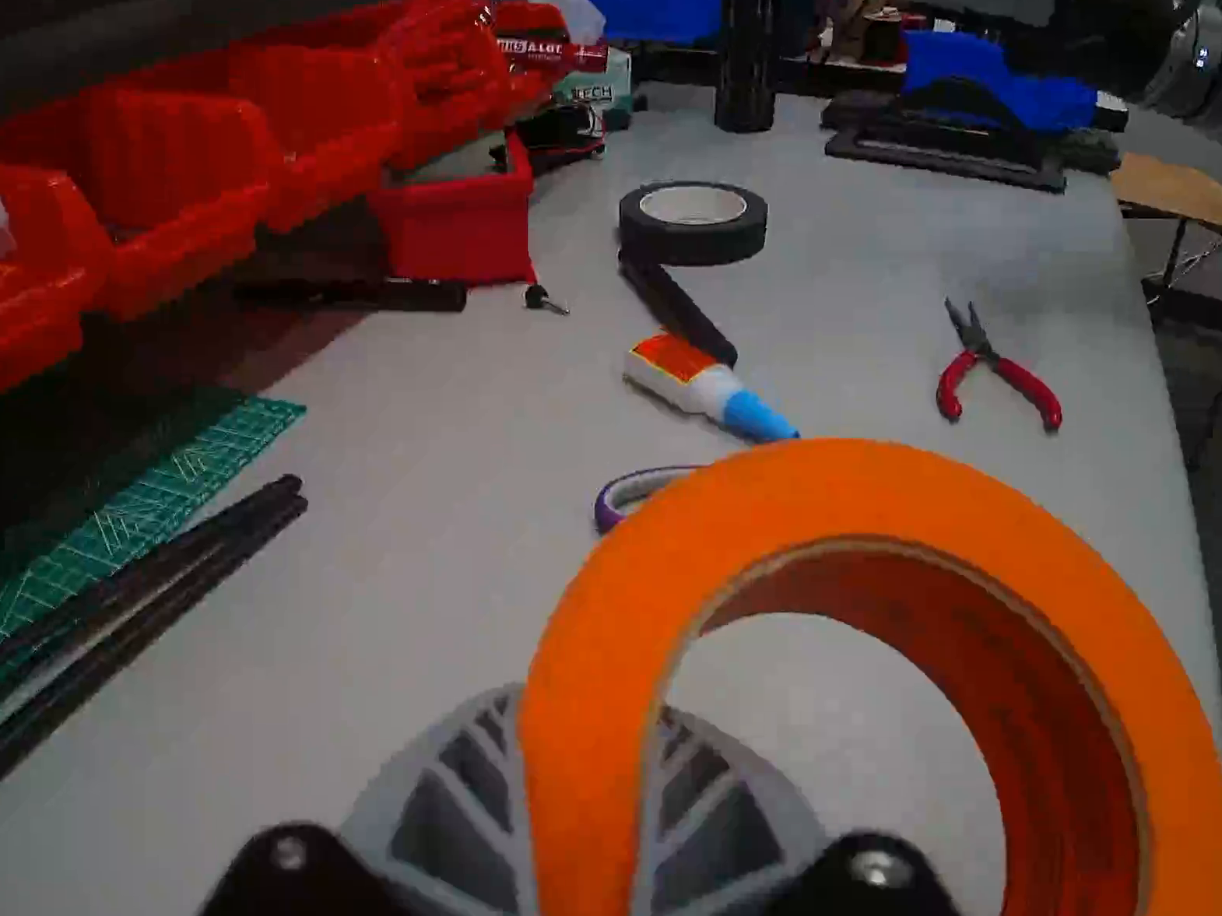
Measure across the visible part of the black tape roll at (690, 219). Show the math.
Physical size ≈ 10.6 cm
Edge pixels: (618, 223), (766, 223)
Size in the image = 766 - 618 = 148 px
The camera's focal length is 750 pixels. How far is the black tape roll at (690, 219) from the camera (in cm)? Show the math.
Depth = focal length × physical size / size in the image = 750 × 10.6 / 148 = 53.7 cm
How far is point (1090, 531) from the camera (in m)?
0.32
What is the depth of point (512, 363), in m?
0.44
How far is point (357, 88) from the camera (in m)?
0.42
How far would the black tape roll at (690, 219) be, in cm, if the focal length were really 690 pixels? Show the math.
Depth = focal length × physical size / size in the image = 690 × 10.6 / 148 = 49.4 cm
